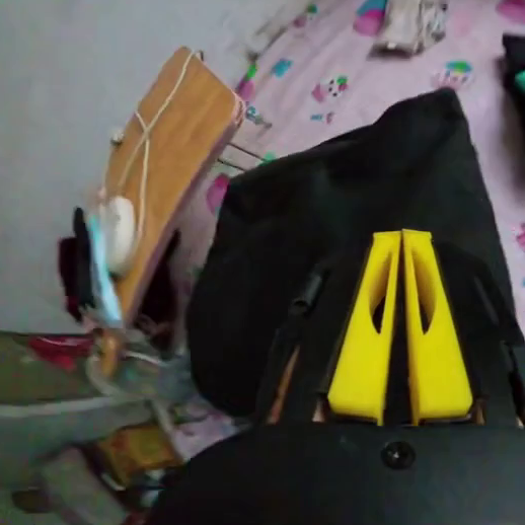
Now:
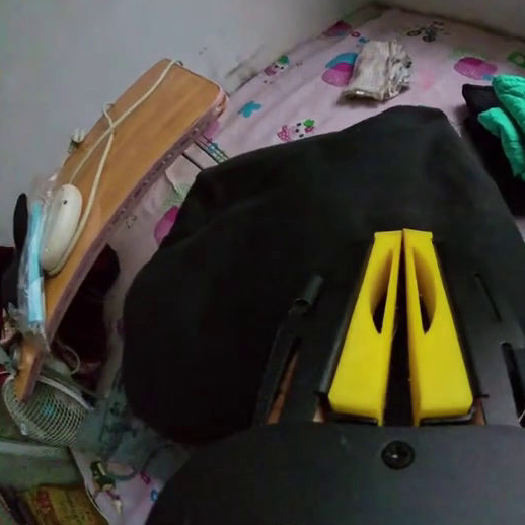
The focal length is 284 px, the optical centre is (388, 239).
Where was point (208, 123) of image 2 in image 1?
[230, 135]
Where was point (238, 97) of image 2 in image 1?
[269, 56]
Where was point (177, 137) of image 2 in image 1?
[206, 153]
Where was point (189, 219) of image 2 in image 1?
[225, 231]
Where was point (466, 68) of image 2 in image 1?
[509, 10]
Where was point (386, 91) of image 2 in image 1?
[420, 42]
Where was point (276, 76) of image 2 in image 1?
[305, 28]
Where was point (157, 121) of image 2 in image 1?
[186, 129]
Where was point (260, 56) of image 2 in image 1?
[287, 10]
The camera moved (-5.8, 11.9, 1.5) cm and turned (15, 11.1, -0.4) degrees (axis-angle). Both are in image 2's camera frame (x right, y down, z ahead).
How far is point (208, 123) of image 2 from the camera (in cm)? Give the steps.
Match in image 1: (230, 135)
Lens distortion: too large to triangulate
Depth ≈ 39.4 cm
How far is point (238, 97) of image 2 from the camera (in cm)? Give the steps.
Match in image 1: (269, 56)
Lens distortion: too large to triangulate
Depth ≈ 120.4 cm
